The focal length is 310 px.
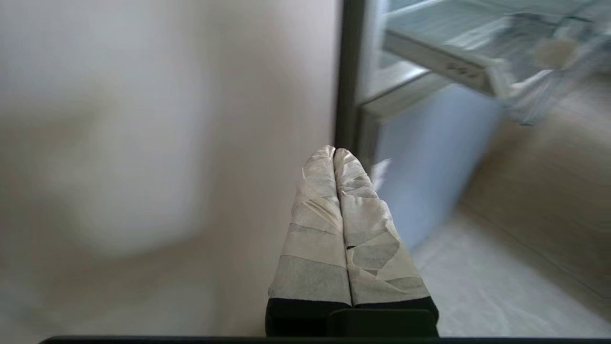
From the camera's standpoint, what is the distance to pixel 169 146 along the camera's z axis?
39.4cm

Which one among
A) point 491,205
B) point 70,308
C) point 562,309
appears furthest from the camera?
point 491,205

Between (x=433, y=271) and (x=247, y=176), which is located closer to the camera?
(x=247, y=176)

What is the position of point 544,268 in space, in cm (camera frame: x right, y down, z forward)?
(93.9, 37.0, 122.1)

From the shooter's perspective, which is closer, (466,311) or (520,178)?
(466,311)

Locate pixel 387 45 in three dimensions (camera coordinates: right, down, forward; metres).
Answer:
(0.141, -0.224, 0.540)

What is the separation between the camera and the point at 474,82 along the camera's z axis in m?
0.455

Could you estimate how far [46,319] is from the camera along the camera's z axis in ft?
1.415

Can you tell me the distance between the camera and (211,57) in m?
0.359

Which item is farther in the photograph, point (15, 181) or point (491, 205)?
point (491, 205)

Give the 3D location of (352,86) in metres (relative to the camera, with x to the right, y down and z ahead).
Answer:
(0.081, -0.154, 0.545)

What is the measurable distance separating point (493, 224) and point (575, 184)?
1.760 feet

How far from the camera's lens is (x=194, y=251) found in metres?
0.543

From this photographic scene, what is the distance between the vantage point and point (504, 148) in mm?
1680

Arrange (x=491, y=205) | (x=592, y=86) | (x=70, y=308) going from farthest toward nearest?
1. (x=592, y=86)
2. (x=491, y=205)
3. (x=70, y=308)

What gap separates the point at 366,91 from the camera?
0.562 meters

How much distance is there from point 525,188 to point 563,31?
4.576 feet

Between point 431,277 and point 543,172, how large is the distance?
0.896 m

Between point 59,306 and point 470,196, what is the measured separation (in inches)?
59.98

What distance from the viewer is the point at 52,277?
39.8 centimetres

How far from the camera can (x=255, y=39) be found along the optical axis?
381mm

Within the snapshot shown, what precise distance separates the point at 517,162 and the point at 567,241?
0.460 meters

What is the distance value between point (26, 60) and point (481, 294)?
4.510 feet
